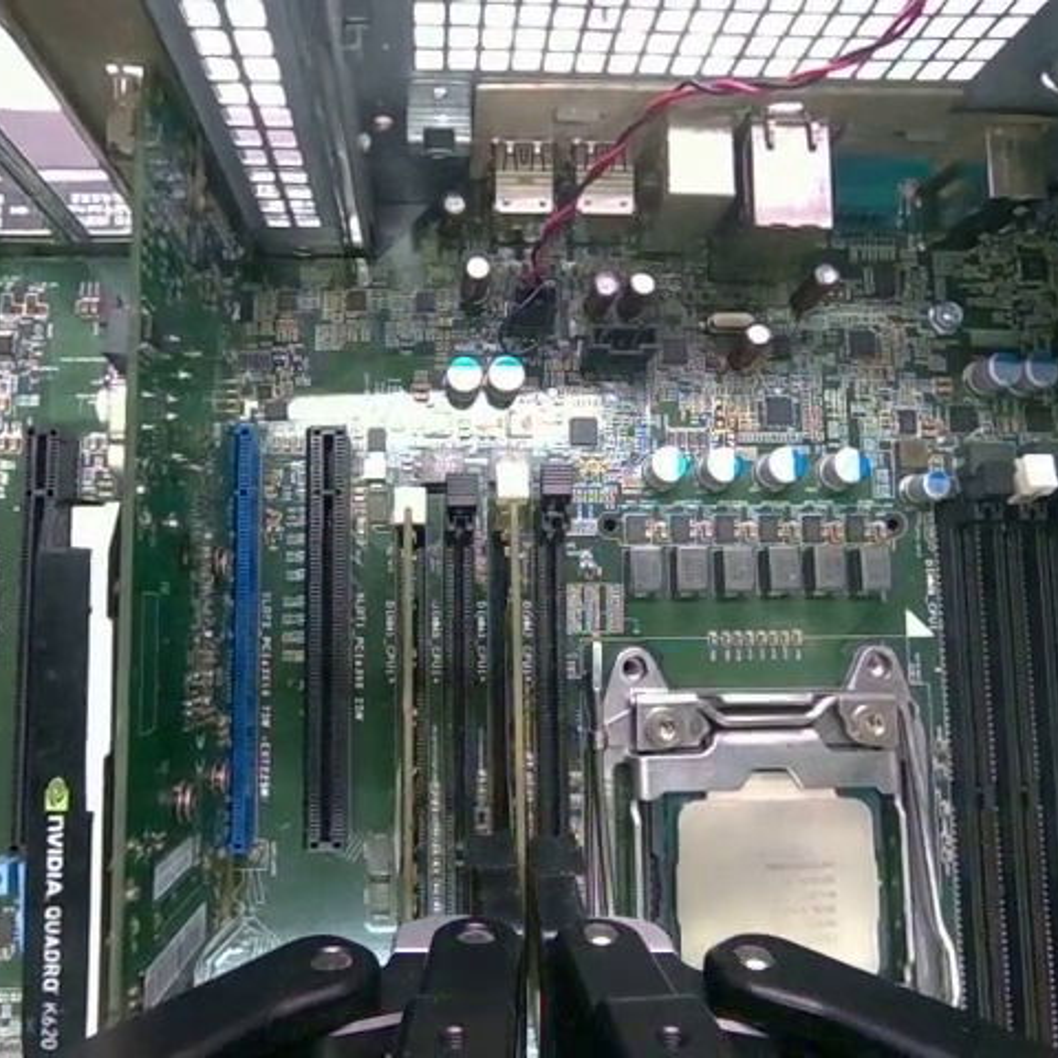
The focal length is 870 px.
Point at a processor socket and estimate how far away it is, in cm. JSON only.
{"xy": [770, 849], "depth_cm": 18.5}
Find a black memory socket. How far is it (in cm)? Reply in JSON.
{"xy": [463, 704], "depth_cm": 19.1}
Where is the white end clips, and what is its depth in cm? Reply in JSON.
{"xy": [512, 474], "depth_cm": 18.0}
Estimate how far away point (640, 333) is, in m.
0.19
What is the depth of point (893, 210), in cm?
20.6
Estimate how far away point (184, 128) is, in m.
0.15
